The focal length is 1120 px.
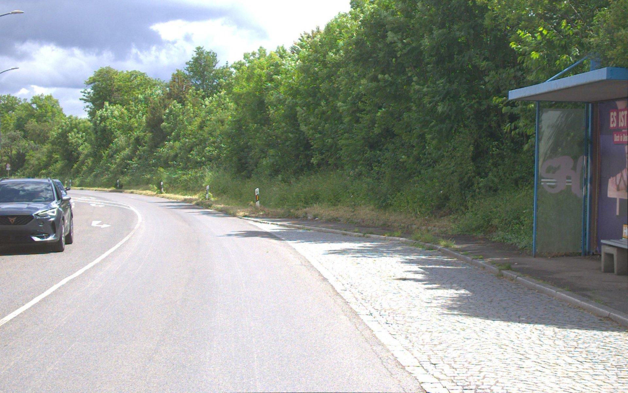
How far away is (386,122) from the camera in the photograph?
32.7m

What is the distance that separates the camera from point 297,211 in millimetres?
40345

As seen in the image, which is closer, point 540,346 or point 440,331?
point 540,346

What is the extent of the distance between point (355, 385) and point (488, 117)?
71.0 feet

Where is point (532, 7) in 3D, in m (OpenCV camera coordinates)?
(4.84, -4.03, 24.61)

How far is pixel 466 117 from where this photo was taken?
94.7 ft

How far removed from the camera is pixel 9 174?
12.4 metres

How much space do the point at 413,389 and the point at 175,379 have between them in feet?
6.01

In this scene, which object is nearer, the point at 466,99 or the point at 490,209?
the point at 490,209

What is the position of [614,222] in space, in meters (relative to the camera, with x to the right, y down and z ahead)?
(5.06, 0.51, 18.77)

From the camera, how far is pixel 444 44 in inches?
1117

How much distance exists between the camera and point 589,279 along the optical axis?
15872 mm

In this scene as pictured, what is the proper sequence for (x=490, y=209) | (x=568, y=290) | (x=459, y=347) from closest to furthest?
(x=459, y=347), (x=568, y=290), (x=490, y=209)

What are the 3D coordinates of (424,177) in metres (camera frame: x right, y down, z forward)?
(3.49, -0.48, 34.67)

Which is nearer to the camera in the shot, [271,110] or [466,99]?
[466,99]

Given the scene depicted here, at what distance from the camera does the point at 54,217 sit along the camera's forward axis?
73.7 feet

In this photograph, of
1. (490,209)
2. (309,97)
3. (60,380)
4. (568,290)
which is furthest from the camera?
(309,97)

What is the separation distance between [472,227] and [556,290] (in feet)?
40.9

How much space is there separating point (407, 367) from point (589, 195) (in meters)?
11.1

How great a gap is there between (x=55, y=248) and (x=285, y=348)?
14860mm

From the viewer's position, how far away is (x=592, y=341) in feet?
35.3

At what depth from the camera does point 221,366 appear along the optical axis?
919 cm

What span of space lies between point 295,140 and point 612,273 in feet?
111
